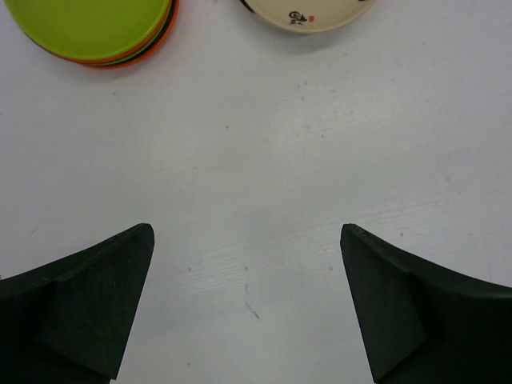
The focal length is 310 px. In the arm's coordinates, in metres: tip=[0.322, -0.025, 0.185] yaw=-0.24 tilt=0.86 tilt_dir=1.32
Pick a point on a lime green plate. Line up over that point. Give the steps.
Lime green plate: pixel (78, 30)
Where the gripper would land: (252, 207)
Offset right in the picture ≈ -0.164 m
Offset up in the picture ≈ 0.175 m
Picture right, in the arm's axes = (cos(yaw), sin(yaw)) = (cos(-0.24), sin(-0.24)) = (0.971, -0.238)
Picture up, in the arm's axes = (-sin(yaw), cos(yaw)) = (0.238, 0.971)
Move = offset right * picture right + offset up * picture up = -0.164 * (0.971, -0.238) + 0.175 * (0.238, 0.971) = (-0.118, 0.209) m
New position = tip + move = (0.322, -0.025) + (-0.118, 0.209) = (0.204, 0.184) m
Length of the move = sqrt((-0.118)^2 + 0.209^2) = 0.240 m
Lined up before moving (within 0.02 m)? 0.240 >= 0.02, so no
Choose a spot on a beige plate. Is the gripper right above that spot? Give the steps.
Beige plate: pixel (302, 16)
Where the gripper would land: (252, 207)
Offset right in the picture ≈ 0.053 m
Offset up in the picture ≈ 0.192 m
Picture right, in the arm's axes = (cos(yaw), sin(yaw)) = (cos(-0.24), sin(-0.24)) = (0.971, -0.238)
Picture up, in the arm's axes = (-sin(yaw), cos(yaw)) = (0.238, 0.971)
Move = offset right * picture right + offset up * picture up = 0.053 * (0.971, -0.238) + 0.192 * (0.238, 0.971) = (0.097, 0.174) m
New position = tip + move = (0.322, -0.025) + (0.097, 0.174) = (0.419, 0.149) m
Length of the move = sqrt(0.097^2 + 0.174^2) = 0.199 m
Lined up (within 0.02 m)? 0.199 >= 0.02, so no
